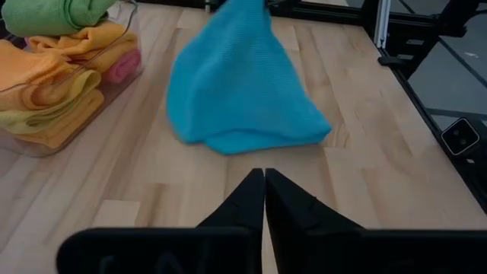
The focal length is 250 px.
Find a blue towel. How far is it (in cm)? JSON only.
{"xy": [242, 109], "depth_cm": 31.3}
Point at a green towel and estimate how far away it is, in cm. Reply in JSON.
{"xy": [34, 17], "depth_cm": 29.9}
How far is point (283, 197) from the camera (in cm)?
7.7
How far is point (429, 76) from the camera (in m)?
2.146
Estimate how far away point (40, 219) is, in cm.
24.8
